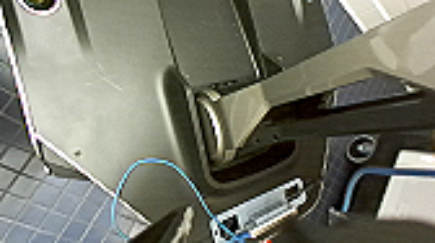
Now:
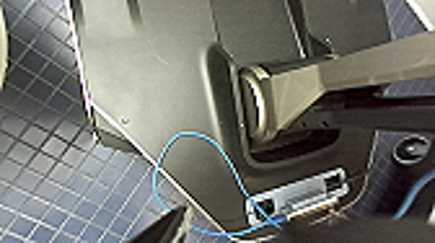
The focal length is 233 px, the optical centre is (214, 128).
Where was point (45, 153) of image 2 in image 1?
out of view
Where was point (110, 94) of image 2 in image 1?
[59, 126]
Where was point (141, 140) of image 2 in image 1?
[96, 173]
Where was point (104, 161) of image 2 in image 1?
[60, 188]
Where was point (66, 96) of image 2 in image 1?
[11, 121]
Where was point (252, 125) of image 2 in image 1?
[212, 146]
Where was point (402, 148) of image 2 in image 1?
[353, 148]
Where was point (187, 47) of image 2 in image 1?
[142, 72]
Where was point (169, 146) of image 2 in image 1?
[128, 175]
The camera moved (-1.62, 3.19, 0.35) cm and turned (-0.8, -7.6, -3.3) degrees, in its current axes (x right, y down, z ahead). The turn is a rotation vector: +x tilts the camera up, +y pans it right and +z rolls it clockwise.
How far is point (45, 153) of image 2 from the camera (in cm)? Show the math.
Match in image 1: out of view, so can't triangulate
Depth ~ 57.5 cm
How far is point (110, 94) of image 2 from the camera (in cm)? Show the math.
Match in image 1: (59, 126)
Lens distortion: small
Corrected for the turn = (59, 126) rotated by (0.8, 7.6, 3.3) degrees = (101, 116)
Parallax in y = 116 - 94 = 22 px
Pixels from centre = 116 - 128 = -12 px
Depth = (focal length * move down - pixels from centre * move ahead) / parallax = (233 * 3.19 - (-12) * 0.35) / 22 = (743.27 - (-4.2)) / 22 = 747.47 / 22 = 34.0 cm
